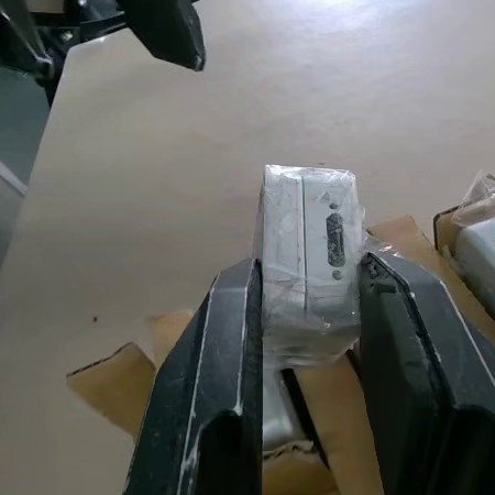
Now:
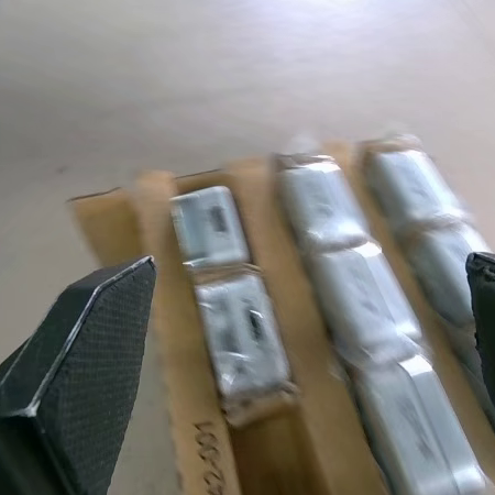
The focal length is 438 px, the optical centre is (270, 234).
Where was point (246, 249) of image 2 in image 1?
[297, 406]
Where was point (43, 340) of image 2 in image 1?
on the gripper
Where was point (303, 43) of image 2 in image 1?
[343, 108]
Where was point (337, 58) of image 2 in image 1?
[386, 114]
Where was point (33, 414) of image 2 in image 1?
on the gripper
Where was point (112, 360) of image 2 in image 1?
on the gripper
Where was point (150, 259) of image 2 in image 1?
on the gripper
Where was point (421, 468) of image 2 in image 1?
out of view
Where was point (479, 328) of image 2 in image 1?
on the gripper
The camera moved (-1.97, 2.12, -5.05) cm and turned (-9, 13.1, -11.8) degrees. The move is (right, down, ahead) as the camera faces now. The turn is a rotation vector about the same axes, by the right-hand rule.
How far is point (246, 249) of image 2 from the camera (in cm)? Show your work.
Same point in image 1: (297, 406)
Lens distortion: small
Corrected for the turn = (297, 406) rotated by (9, -13.1, 11.8) degrees = (170, 325)
Shift in x = 170 - 246 = -76 px
Pixels from centre = 170 - 270 = -100 px
Depth = (focal length * move right - pixels from centre * move ahead) / shift = (438 * (-1.97) - (-100) * (-5.05)) / (-76) = (-862.86 - 505) / (-76) = -1367.86 / (-76) = 18.0 cm
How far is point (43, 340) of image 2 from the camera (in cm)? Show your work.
Same point in image 1: it moves with the camera, so can't triangulate
Estimated depth ≈ 6.3 cm
